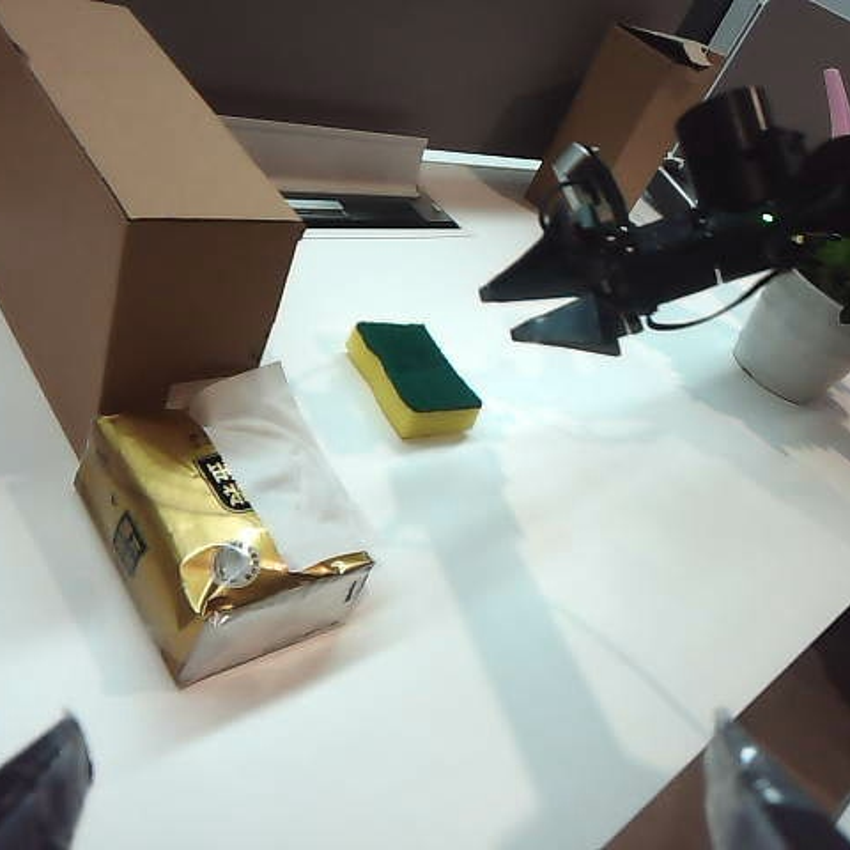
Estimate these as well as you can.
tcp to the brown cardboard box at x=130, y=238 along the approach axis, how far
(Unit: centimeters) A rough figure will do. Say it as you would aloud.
Twenty-nine centimetres.
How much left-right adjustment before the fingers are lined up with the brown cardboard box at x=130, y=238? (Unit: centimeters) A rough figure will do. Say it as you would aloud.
Left fifteen centimetres.
